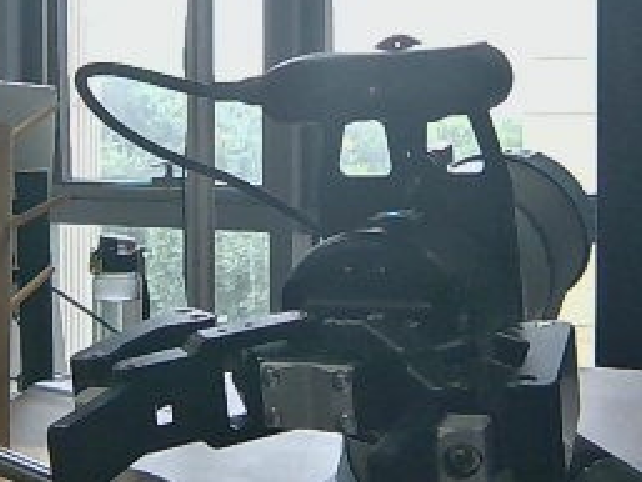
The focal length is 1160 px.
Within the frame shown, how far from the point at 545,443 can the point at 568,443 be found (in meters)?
0.027

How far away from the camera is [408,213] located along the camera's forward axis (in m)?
0.458

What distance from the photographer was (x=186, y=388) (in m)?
0.445

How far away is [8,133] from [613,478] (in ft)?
2.013

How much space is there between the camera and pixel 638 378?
1388mm

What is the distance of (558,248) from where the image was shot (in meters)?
0.522

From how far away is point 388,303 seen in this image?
0.437m

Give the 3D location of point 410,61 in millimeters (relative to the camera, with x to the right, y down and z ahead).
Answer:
(35, -69, 445)

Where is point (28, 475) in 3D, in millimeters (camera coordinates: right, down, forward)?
(-208, 167, 834)

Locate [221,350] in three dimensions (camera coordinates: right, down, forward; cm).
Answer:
(-3.8, 4.1, 44.4)

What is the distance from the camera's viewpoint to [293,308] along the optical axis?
45.6 cm

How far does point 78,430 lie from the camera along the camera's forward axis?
431 millimetres

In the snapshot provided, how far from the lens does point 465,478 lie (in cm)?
43.0

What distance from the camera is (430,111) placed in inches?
17.63
